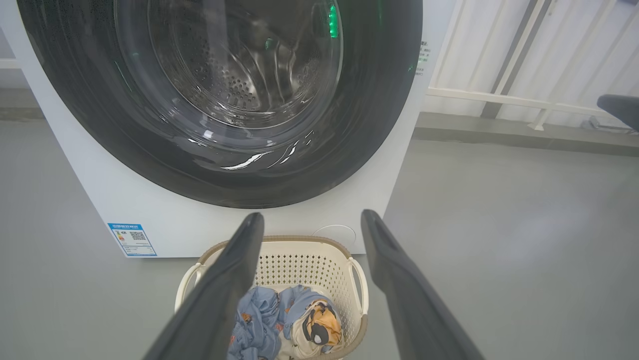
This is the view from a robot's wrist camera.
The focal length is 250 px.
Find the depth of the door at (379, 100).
343 millimetres

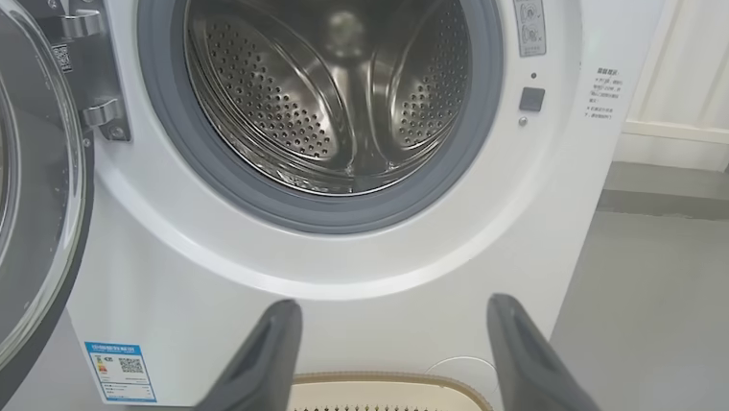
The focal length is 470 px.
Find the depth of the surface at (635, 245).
1109 millimetres

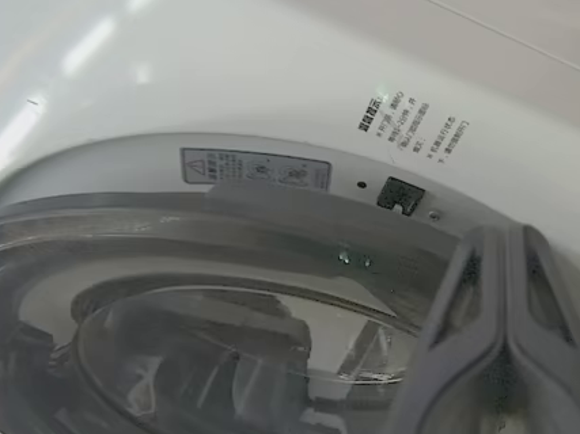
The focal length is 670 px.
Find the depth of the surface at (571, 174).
289 millimetres

